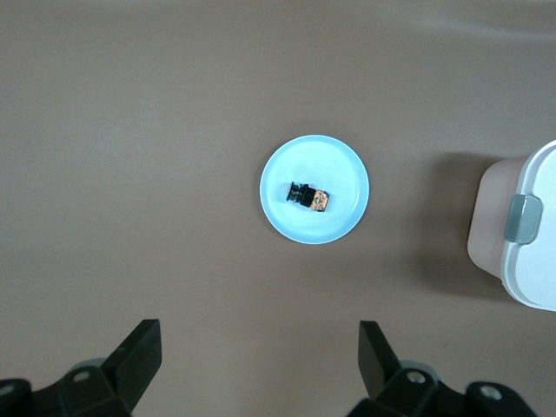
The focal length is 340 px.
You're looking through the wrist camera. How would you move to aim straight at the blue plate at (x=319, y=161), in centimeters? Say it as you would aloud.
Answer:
Eight centimetres right; eleven centimetres up
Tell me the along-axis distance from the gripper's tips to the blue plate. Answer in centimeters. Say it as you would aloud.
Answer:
Forty-three centimetres
